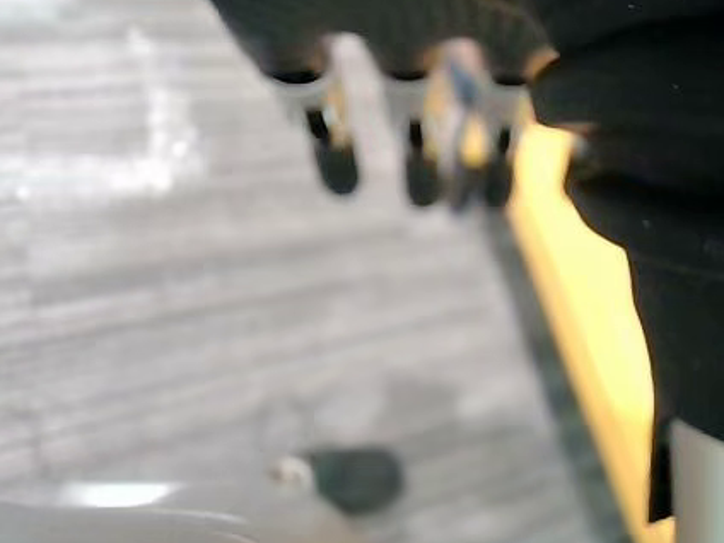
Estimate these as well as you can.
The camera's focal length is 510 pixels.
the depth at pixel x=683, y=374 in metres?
0.056 m
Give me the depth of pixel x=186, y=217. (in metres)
0.608 m
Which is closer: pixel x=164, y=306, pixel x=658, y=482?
pixel x=658, y=482
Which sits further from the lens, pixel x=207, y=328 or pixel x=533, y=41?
pixel x=207, y=328
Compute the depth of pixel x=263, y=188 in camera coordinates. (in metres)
0.636 m
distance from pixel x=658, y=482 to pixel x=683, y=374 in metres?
0.020 m
